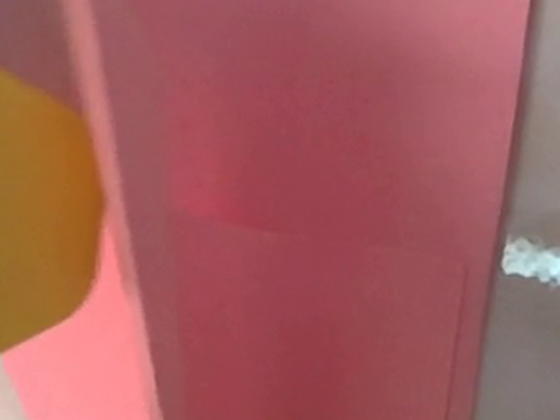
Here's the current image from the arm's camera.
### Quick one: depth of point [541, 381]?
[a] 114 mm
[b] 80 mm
[b] 80 mm

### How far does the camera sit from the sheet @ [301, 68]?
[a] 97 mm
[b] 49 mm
[a] 97 mm

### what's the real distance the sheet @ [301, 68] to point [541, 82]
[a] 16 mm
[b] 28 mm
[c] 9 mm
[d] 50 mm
[b] 28 mm

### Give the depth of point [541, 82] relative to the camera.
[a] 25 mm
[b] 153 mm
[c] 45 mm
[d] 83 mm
[d] 83 mm

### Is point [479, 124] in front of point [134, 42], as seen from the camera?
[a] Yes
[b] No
[a] Yes

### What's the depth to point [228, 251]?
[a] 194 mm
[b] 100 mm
[b] 100 mm

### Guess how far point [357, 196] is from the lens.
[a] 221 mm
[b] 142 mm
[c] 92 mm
[c] 92 mm

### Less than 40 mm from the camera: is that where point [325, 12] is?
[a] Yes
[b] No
[b] No

